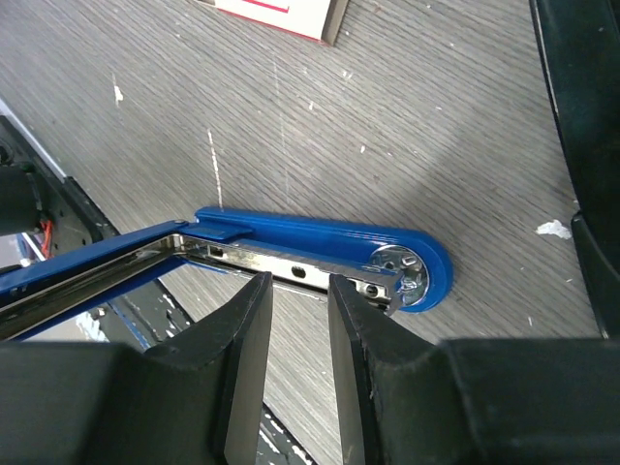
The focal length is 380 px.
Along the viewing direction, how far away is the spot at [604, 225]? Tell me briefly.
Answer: The spot at [604, 225] lies at roughly 10.9 centimetres from the camera.
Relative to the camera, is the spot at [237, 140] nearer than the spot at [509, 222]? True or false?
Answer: false
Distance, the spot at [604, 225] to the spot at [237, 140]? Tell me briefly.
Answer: Between the spot at [604, 225] and the spot at [237, 140], the distance is 17.2 centimetres.
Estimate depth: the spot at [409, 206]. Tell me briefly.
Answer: The range from the camera to the spot at [409, 206] is 16.8 centimetres.
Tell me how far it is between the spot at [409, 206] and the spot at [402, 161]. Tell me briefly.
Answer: Going straight from the spot at [409, 206] to the spot at [402, 161] covers 2.0 centimetres.
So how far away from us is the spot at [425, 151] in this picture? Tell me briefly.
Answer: From where the picture was taken, the spot at [425, 151] is about 15.9 centimetres away.
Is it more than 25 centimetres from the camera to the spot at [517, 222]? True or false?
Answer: false
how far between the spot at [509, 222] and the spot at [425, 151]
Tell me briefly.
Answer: The estimated distance from the spot at [425, 151] to the spot at [509, 222] is 4.3 centimetres.
